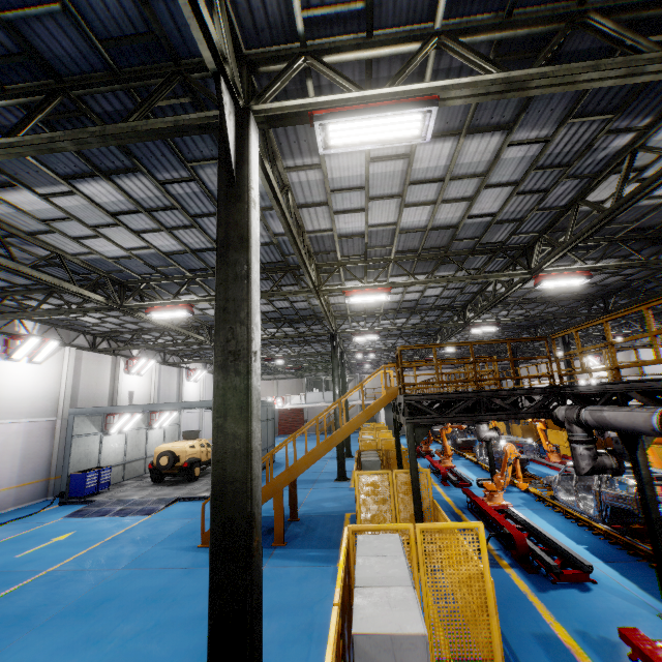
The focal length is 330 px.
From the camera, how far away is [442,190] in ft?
27.2

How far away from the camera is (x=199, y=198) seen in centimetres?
816

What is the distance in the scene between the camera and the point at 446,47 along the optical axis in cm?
471

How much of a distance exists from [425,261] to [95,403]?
21.2 meters

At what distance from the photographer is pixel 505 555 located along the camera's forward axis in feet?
27.9

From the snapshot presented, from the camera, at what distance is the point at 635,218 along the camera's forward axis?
10.4m

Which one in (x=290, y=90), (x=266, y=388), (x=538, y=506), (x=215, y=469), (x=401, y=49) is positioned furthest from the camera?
(x=266, y=388)

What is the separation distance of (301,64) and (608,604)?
1097 cm

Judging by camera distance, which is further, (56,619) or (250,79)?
(56,619)

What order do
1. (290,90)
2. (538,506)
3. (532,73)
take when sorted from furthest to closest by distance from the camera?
(538,506), (290,90), (532,73)

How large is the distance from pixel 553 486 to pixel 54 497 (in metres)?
21.2

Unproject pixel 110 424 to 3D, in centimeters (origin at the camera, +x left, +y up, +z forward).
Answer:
(1276, -541, 1912)

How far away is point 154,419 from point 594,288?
28.0m

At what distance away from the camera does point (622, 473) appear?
23.0ft

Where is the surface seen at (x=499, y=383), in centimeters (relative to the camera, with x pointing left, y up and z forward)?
(-640, -199, 1260)

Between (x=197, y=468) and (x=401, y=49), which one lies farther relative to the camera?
(x=197, y=468)

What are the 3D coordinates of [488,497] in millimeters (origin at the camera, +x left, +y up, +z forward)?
(-5440, -5725, 11414)

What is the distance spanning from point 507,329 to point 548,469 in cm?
1143

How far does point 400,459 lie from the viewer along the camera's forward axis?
12.2 metres

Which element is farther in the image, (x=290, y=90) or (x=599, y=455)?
(x=599, y=455)

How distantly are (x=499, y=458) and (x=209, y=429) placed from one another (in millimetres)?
28786

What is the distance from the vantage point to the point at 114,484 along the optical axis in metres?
19.0

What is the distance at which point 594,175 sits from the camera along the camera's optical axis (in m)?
8.04
